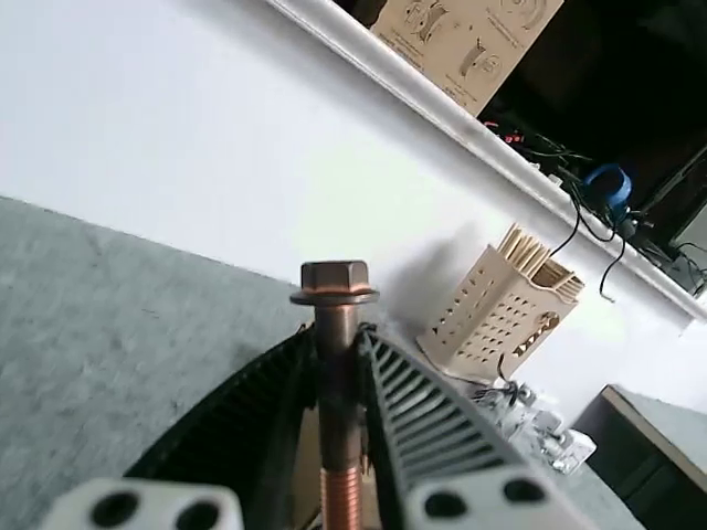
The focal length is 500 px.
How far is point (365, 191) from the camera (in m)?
0.56
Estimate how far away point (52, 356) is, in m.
0.29
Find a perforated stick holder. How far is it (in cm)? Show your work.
Position in the image: (499, 314)
Endpoints: (455, 375), (529, 279)
Size in pixels = √((529 − 455)² + (375 − 279)²) = 121 px
Physical size ≈ 15.6 cm
Depth = focal length × physical size ÷ size in pixels = 500 × 15.6 ÷ 121 = 64.5 cm
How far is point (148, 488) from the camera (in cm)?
7.7
